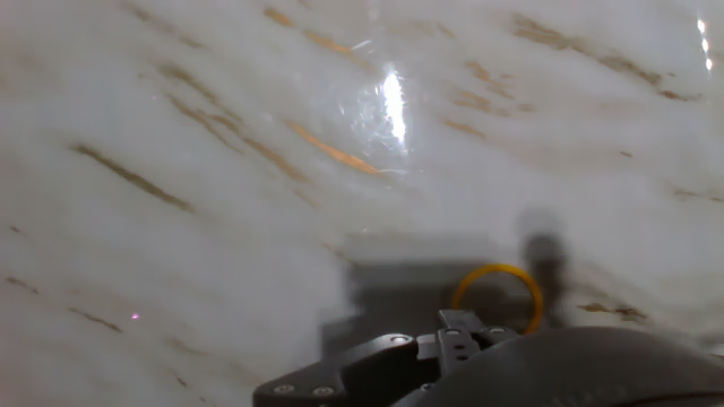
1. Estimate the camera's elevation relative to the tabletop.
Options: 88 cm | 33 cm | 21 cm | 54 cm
33 cm
